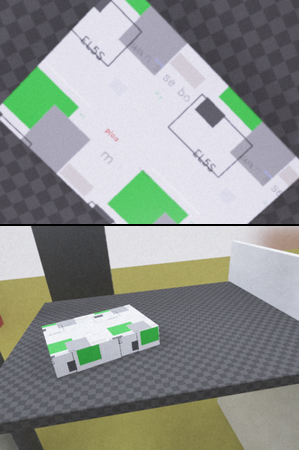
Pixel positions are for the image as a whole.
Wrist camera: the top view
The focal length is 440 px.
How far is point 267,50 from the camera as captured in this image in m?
0.469

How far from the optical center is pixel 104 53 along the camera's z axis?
0.418 meters

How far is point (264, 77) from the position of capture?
1.550 ft

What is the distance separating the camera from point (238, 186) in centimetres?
43.2

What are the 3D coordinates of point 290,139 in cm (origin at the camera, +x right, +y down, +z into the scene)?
(15.5, 3.0, 48.0)

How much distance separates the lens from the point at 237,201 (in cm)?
43.3

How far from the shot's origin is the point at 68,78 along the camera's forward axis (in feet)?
1.381

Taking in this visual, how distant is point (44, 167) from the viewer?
489mm

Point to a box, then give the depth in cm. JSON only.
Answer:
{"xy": [149, 134], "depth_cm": 42.7}

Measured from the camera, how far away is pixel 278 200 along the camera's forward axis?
1.605 ft
